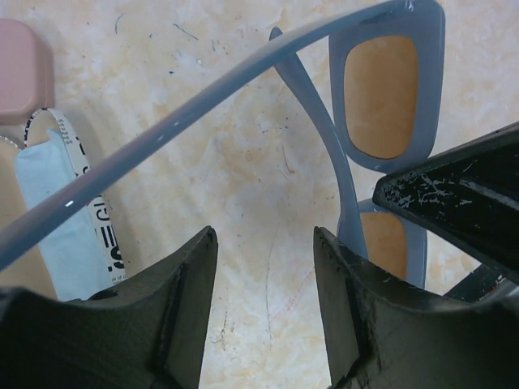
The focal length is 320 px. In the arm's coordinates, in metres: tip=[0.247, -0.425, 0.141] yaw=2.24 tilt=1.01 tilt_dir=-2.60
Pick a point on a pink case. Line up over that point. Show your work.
Pink case: pixel (26, 60)
Spot straight below the gripper: (239, 236)
Offset right in the image ≈ -0.155 m
Offset up in the image ≈ 0.123 m
Image right, in the arm's axes = (cos(yaw), sin(yaw)) = (cos(2.24), sin(2.24)) = (-0.620, 0.784)
Image up, in the arm's axes = (-sin(yaw), cos(yaw)) = (-0.784, -0.620)
Move = offset right × image right + offset up × image up = -0.155 × (-0.620, 0.784) + 0.123 × (-0.784, -0.620) = (0.000, -0.198) m
Target = tip + move = (0.247, -0.425) + (0.000, -0.198) = (0.247, -0.623) m
Distance to move = √(0.000² + (-0.198)²) = 0.198 m
Lined up before moving (within 0.02 m)? 0.198 ≥ 0.02, so no
